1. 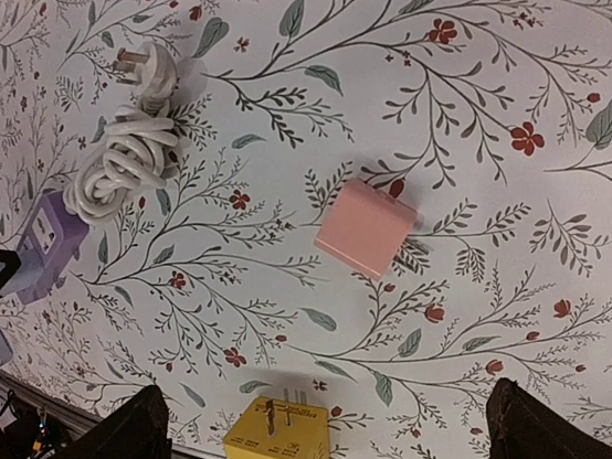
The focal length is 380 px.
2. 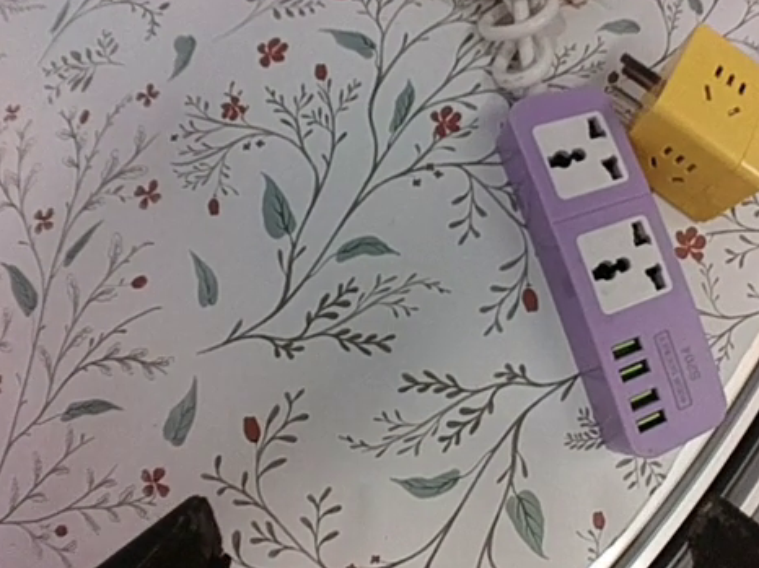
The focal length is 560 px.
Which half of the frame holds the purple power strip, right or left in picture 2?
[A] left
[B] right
B
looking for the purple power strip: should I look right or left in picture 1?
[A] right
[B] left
B
